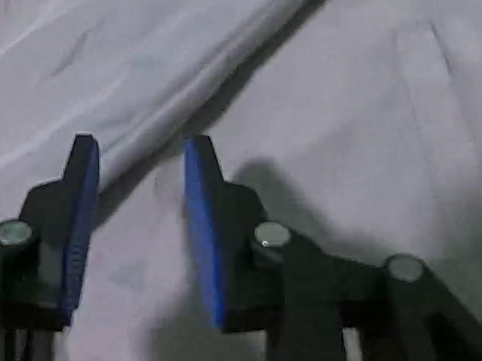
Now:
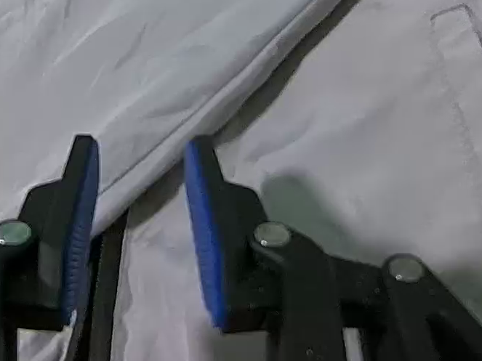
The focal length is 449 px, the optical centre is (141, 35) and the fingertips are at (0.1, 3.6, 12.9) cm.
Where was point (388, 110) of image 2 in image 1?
[346, 135]
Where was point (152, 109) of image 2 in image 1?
[100, 119]
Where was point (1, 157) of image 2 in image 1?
out of view
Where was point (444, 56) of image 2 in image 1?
[406, 77]
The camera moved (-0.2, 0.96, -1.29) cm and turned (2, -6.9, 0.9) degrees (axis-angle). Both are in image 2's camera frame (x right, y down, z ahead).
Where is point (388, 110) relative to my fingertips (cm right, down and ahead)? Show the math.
In image 1: (346, 135)
Lens distortion: large, but it mostly cancels out here
Without the rotation = (346, 135) rotated by (-2, 6.9, -0.9) degrees = (420, 155)
Shift in y = 155 − 110 = 45 px
Pixels from centre = 155 − 35 = 120 px
Depth = (focal length × move down − pixels from centre × move ahead) ÷ shift = (449 × 0.96 − 120 × (-1.29)) ÷ 45 = (431.04 − (-154.8)) ÷ 45 = 585.84 ÷ 45 = 13.0 cm
Right of the camera ≈ 8.1 cm
Down from the camera ≈ 2.5 cm
From the fingertips = (right, down, depth) − fingertips = (8.1, 2.5, 13.0) − (0.1, 3.6, 12.9) = (8.0, -1.1, 0.1) cm
Would closing now pinch that exact spot? no
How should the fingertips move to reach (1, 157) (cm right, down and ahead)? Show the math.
In image 1: out of view, so can't triangulate
Depth by eye ≈ 24.4 cm
Right of the camera ≈ -8.1 cm
Down from the camera ≈ 7.1 cm
From the fingertips = (right, down, depth) − fingertips = (-8.1, 7.1, 24.4) − (0.1, 3.6, 12.9) = (-8.2, 3.5, 11.5) cm
Would closing now pinch that exact spot? no
